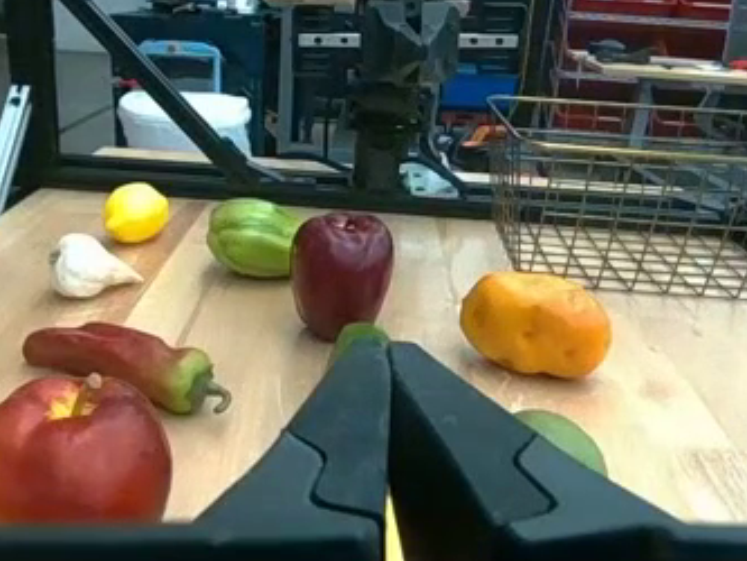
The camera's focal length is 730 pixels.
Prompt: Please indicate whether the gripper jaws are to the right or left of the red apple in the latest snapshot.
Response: Right.

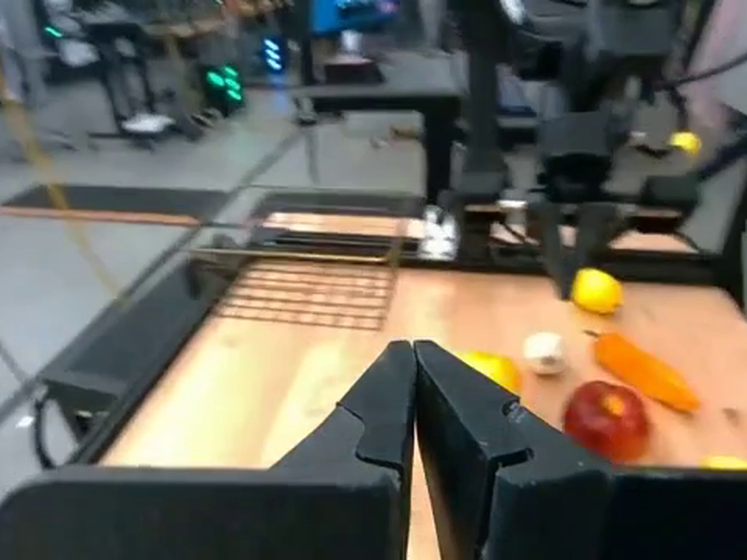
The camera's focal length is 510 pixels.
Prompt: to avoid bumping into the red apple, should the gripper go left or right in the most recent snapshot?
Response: Left.

